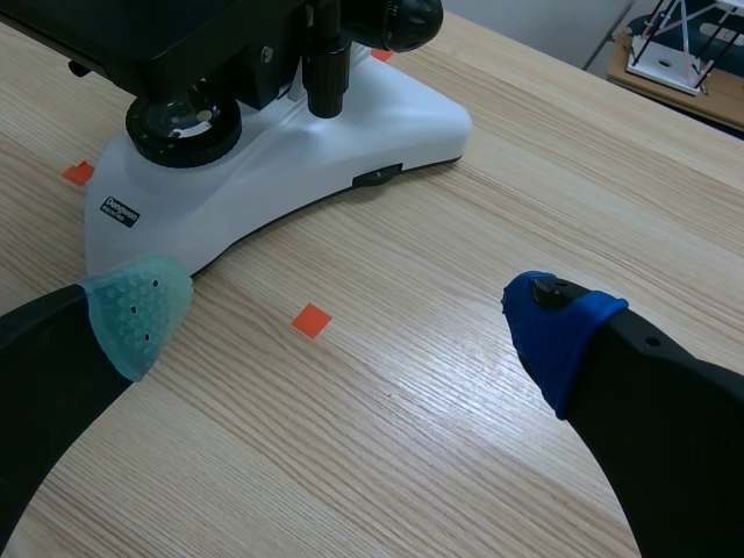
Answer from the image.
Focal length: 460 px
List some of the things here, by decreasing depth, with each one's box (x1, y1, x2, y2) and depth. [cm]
white metal frame: [627, 0, 744, 95]; 96.1 cm
orange tape square: [62, 160, 94, 186]; 34.0 cm
orange tape square: [292, 303, 331, 338]; 30.3 cm
white and black microscope: [0, 0, 472, 274]; 28.5 cm

